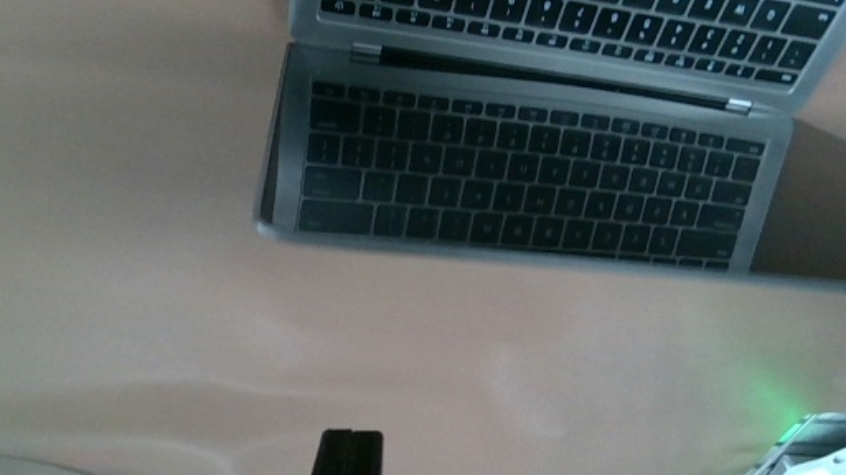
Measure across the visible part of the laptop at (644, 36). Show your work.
True size ≈ 30.5 cm
Opposite edges: (290, 13), (840, 49)
Size in pixels = √((840 − 290)² + (49 − 13)²) = 551 px
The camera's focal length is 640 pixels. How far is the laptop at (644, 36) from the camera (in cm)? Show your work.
Distance = focal length × true size ÷ size in pixels = 640 × 30.5 ÷ 551 = 35.4 cm
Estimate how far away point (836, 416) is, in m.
0.60
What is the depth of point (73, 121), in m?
0.35
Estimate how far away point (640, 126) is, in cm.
35.7
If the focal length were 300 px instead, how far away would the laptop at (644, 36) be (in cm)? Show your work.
Distance = focal length × true size ÷ size in pixels = 300 × 30.5 ÷ 551 = 16.6 cm
